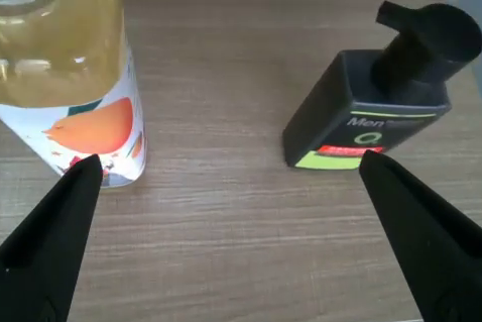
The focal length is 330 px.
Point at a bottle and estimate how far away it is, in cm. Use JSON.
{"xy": [378, 97], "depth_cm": 16.4}
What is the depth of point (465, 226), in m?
0.080
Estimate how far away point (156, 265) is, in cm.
22.6
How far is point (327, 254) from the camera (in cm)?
23.9
